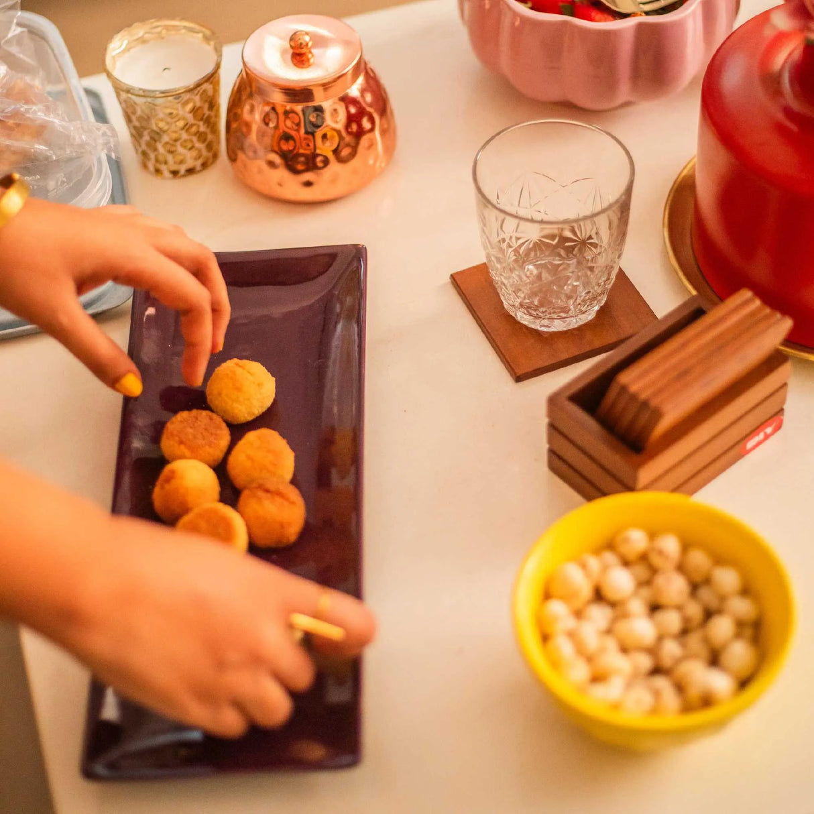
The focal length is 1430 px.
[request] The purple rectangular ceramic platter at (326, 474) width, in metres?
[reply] ~0.132 metres
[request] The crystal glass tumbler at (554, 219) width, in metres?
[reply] ~0.086 metres
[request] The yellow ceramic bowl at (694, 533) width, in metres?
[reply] ~0.128 metres
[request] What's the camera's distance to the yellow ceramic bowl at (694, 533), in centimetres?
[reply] ~68.5 centimetres
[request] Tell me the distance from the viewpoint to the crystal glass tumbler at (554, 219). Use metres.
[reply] ~0.868 metres
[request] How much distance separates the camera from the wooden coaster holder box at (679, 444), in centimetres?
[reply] ~70.2 centimetres
